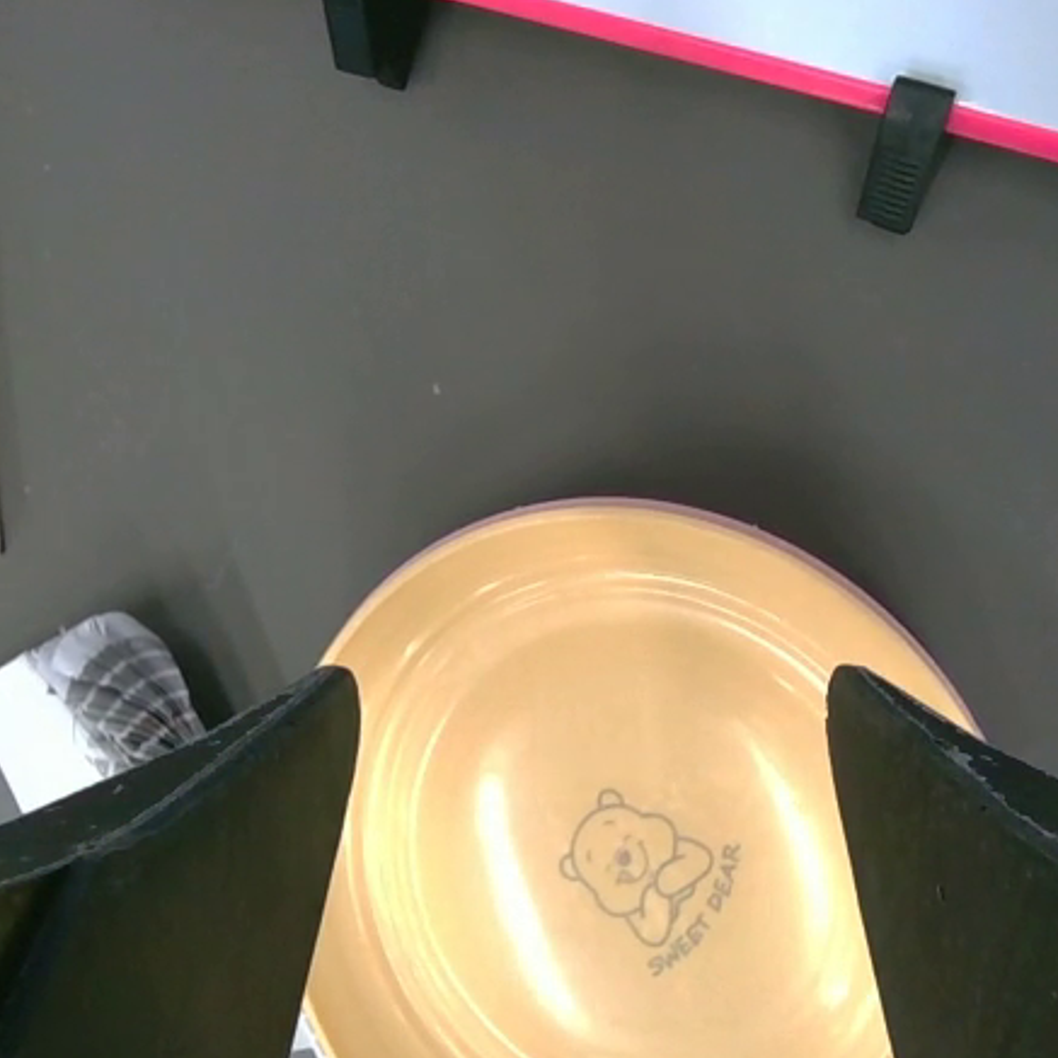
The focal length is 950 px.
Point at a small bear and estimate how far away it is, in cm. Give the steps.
Pixel: (633, 863)
Edges: (580, 828), (683, 899)
Size in the image = sqrt((683 - 580)^2 + (899 - 828)^2) = 125 px
Actual size ≈ 3.4 cm
Depth = focal length * actual size / size in the image = 950 * 3.4 / 125 = 25.8 cm
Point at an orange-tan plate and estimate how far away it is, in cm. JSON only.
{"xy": [591, 918], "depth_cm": 26.1}
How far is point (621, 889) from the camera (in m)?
0.26
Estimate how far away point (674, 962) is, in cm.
25.5
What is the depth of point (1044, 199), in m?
0.22
